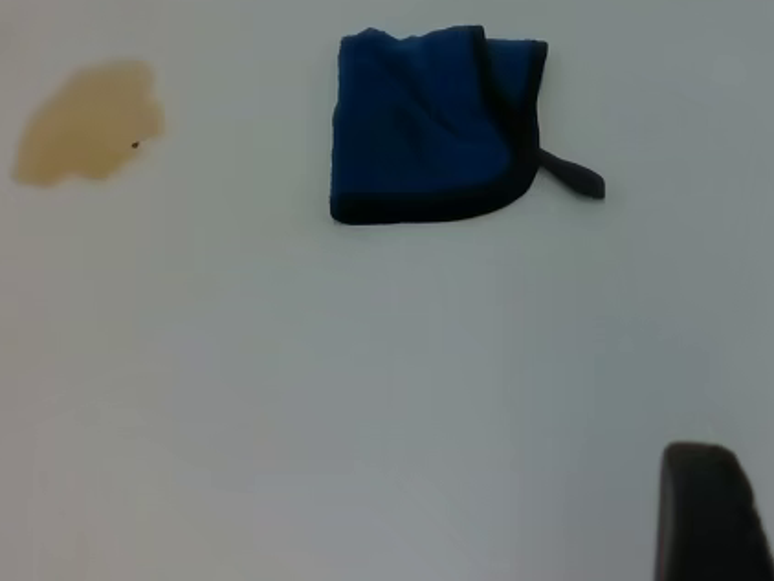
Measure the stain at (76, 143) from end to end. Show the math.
Real size ≈ 8.7 cm
Edges: (34, 184), (151, 72)
Size in pixels = √((151 − 34)² + (184 − 72)²) = 162 px
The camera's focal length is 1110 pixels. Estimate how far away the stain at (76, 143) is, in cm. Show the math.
Distance from the camera = focal length × real size / size in pixels = 1110 × 8.7 / 162 = 59.6 cm
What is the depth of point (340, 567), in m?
0.458
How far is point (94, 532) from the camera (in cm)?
47.3
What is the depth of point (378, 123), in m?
0.581
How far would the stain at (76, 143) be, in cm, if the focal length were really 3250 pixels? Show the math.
Distance from the camera = focal length × real size / size in pixels = 3250 × 8.7 / 162 = 174.5 cm
